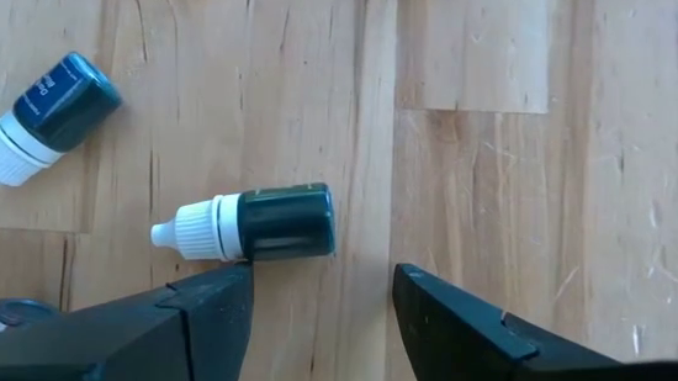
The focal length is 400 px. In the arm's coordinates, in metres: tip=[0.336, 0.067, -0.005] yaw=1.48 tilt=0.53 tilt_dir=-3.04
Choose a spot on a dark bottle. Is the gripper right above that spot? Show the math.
Dark bottle: pixel (253, 225)
Spot straight below the gripper: (331, 278)
Gap right in the picture ≈ -0.019 m
Gap up in the picture ≈ 0.013 m
Picture right, in the arm's axes = (cos(yaw), sin(yaw)) = (cos(1.48), sin(1.48)) = (0.091, 0.996)
Picture up, in the arm's axes = (-sin(yaw), cos(yaw)) = (-0.996, 0.091)
Move = gap right · picture right + gap up · picture up = -0.019 · (0.091, 0.996) + 0.013 · (-0.996, 0.091) = (-0.015, -0.018) m
Target = tip + move = (0.336, 0.067) + (-0.015, -0.018) = (0.321, 0.049) m
Length of the move = √((-0.015)² + (-0.018)²) = 0.023 m
Lined up (within 0.02 m)? 0.023 ≥ 0.02, so no
